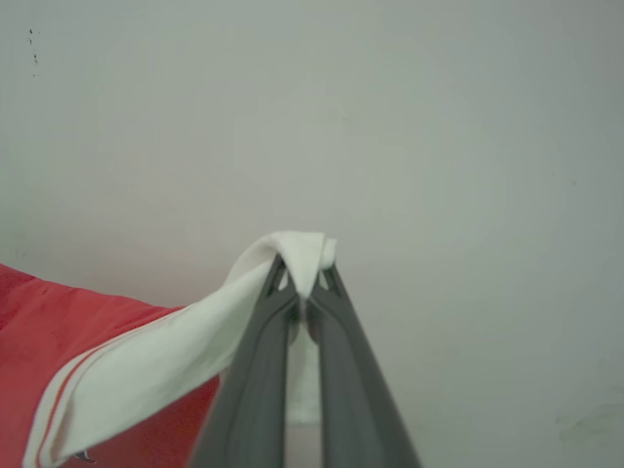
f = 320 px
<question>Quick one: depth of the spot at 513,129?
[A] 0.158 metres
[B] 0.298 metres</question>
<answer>B</answer>
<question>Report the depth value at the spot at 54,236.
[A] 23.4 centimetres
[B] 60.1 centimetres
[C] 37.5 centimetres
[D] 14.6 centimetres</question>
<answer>C</answer>
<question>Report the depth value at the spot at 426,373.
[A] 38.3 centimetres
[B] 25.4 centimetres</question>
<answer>A</answer>
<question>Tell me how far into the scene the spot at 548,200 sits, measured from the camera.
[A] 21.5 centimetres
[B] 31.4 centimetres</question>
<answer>B</answer>
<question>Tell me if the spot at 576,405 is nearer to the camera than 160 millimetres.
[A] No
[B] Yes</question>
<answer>A</answer>
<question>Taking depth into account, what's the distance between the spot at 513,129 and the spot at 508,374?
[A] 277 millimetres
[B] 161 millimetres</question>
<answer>A</answer>
